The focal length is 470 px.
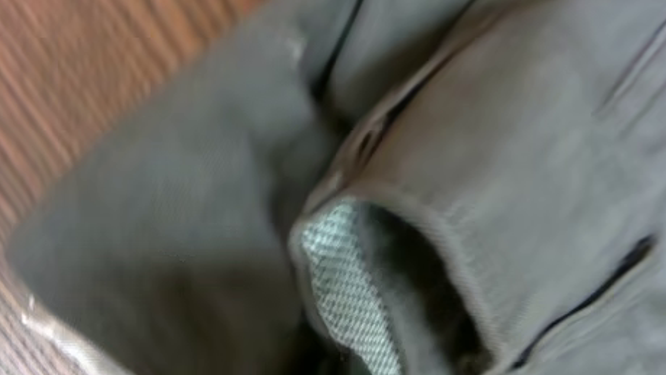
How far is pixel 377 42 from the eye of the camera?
0.366 ft

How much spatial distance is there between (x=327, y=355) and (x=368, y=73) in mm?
64

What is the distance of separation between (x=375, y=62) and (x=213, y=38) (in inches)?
2.32

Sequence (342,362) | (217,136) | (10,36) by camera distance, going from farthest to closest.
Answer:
(10,36) > (217,136) > (342,362)

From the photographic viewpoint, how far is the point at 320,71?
11.3cm

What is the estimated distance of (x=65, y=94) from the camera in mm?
139

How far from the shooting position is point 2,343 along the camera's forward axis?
0.458 ft

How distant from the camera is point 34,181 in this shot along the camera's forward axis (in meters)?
0.138

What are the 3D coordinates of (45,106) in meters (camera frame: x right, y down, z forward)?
(-0.084, -0.024, 0.138)

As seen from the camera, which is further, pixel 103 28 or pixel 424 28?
pixel 103 28

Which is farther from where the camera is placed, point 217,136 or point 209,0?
point 209,0

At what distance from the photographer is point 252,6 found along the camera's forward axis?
0.146 meters

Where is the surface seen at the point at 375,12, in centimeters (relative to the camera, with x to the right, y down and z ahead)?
(1.0, -4.1, 11.0)

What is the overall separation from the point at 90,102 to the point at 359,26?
8.5 centimetres

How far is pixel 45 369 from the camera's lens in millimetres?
142

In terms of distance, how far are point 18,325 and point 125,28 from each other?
0.095m

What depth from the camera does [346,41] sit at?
112mm

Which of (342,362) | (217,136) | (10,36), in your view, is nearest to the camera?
(342,362)

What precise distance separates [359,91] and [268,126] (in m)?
0.023

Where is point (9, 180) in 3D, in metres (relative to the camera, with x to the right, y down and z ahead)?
(-0.094, -0.002, 0.137)

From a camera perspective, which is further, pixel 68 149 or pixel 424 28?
pixel 68 149

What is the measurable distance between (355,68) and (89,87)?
83 mm

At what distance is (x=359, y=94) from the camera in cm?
11.2
